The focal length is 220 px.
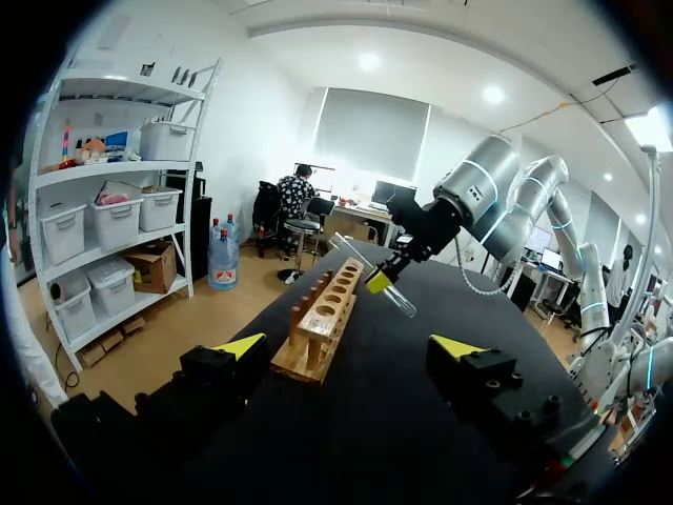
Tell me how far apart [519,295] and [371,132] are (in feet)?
9.26

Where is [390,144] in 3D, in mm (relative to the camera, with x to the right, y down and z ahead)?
(584, -1503, 2655)

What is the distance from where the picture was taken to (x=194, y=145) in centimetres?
103.5

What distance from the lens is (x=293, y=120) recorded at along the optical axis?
8.752 feet

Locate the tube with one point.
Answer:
[398,299]

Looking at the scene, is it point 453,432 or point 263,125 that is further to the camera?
point 263,125

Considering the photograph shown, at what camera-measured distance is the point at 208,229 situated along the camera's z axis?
164.4 centimetres

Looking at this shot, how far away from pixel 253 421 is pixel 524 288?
2832 mm

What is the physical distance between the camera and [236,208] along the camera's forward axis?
7.558 ft

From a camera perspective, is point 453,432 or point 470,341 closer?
point 453,432

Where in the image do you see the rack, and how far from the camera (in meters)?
(325, 321), 0.234 meters

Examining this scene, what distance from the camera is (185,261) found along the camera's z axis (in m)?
1.31

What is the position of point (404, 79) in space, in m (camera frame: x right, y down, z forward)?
(0.657, -2.034, 1.871)

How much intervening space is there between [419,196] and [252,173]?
2137 millimetres

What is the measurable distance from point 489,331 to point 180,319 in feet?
5.41

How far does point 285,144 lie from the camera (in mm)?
2739

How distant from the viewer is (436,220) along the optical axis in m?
0.32

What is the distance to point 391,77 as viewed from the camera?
6.252 feet

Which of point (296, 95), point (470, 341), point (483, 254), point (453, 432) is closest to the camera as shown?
point (453, 432)
